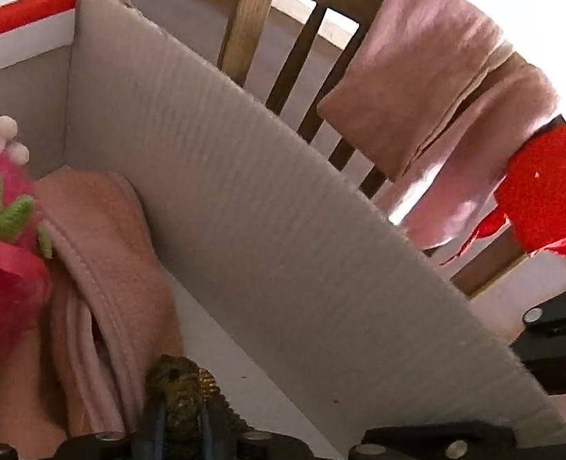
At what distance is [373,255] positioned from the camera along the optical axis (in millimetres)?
152

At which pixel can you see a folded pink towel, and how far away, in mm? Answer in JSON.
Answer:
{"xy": [112, 269], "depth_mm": 177}

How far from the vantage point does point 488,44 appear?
1.570 ft

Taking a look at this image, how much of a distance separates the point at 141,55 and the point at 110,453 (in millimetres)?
138

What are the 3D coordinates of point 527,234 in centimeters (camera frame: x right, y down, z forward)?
(23.4, -0.1, 45.7)

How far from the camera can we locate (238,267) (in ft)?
0.659

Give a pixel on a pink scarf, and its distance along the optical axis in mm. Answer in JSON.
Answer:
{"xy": [444, 96], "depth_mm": 486}

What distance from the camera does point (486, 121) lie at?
0.475 meters

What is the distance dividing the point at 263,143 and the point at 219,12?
6.664 ft

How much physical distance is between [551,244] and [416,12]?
251 mm

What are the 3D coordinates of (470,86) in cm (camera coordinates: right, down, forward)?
(18.5, -13.9, 47.1)

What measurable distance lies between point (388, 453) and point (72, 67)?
0.628 ft

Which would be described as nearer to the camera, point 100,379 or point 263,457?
point 263,457

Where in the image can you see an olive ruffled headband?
(181, 387)

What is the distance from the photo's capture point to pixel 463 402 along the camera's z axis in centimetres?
15.1

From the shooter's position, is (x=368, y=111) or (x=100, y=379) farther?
(x=368, y=111)

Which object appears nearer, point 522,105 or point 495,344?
point 495,344

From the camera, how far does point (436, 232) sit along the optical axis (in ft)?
1.765

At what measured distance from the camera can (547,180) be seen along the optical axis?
44.8 centimetres

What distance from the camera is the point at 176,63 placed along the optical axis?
167 millimetres

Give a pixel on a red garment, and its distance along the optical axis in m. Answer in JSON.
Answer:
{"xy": [555, 193], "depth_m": 0.442}

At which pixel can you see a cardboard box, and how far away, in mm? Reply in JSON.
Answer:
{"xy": [257, 186], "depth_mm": 172}
